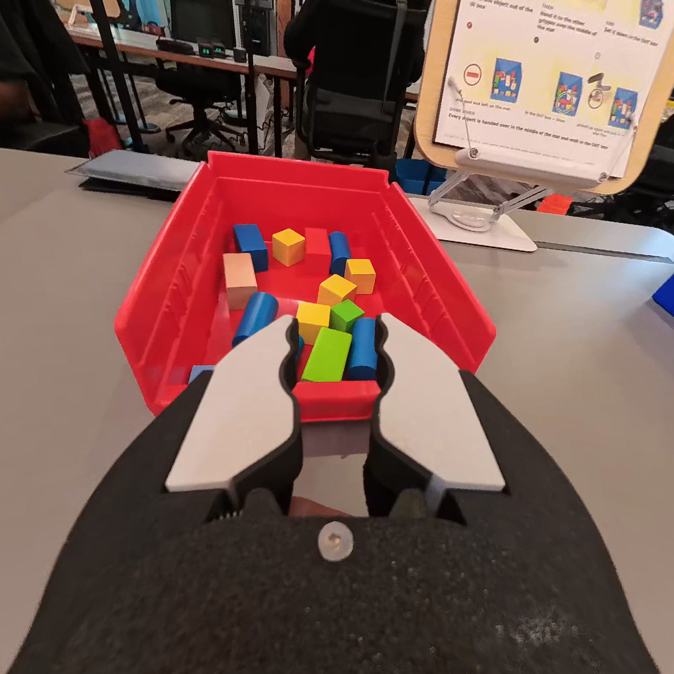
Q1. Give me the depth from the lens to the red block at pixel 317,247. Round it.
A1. Around 0.35 meters.

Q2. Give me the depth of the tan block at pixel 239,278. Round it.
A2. Around 0.29 meters.

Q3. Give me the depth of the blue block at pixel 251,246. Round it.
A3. Around 0.33 meters.

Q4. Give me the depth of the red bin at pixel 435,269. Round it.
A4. Around 0.24 meters.

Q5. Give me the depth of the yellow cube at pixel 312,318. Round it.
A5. Around 0.27 meters.

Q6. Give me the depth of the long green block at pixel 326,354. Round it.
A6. Around 0.24 meters.

